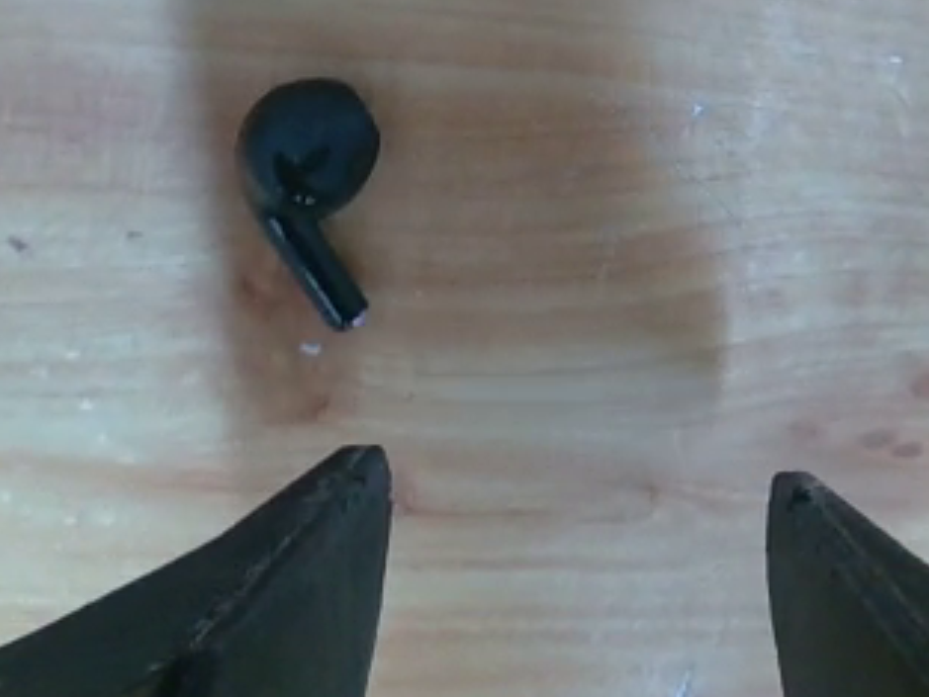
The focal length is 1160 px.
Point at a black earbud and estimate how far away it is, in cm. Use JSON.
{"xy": [307, 134], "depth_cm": 13.4}
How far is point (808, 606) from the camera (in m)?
0.116
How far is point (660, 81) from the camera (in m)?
0.142
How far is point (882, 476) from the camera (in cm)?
17.7
